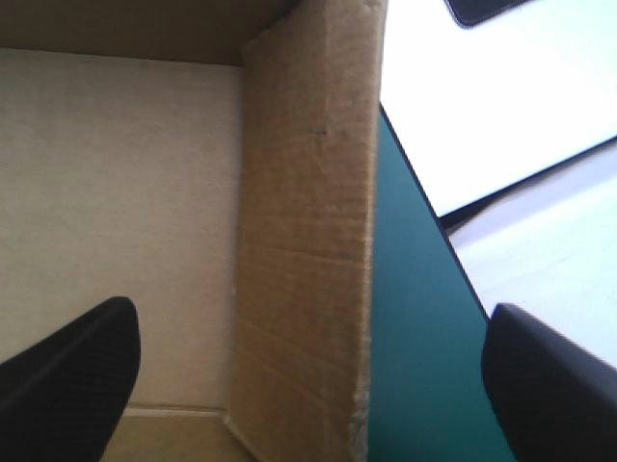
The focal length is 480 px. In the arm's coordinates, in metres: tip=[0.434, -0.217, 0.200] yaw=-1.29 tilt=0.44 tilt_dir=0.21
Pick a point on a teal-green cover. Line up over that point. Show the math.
Teal-green cover: at (431, 413)
Going straight down, the gripper lands at: (300, 288)
Gap right in the picture ≈ 0.068 m
Gap up in the picture ≈ -0.062 m
Picture right, in the arm's axes = (cos(yaw), sin(yaw)) = (cos(-1.29), sin(-1.29)) = (0.277, -0.961)
Picture up, in the arm's axes = (-sin(yaw), cos(yaw)) = (0.961, 0.277)
Move = gap right × picture right + gap up × picture up = 0.068 × (0.277, -0.961) + (-0.062) × (0.961, 0.277) = (-0.041, -0.083) m
Target = tip + move = (0.434, -0.217) + (-0.041, -0.083) = (0.393, -0.300) m
Length of the move = √((-0.041)² + (-0.083)²) = 0.093 m
Lined up already (within 0.02 m)? 0.093 ≥ 0.02, so no
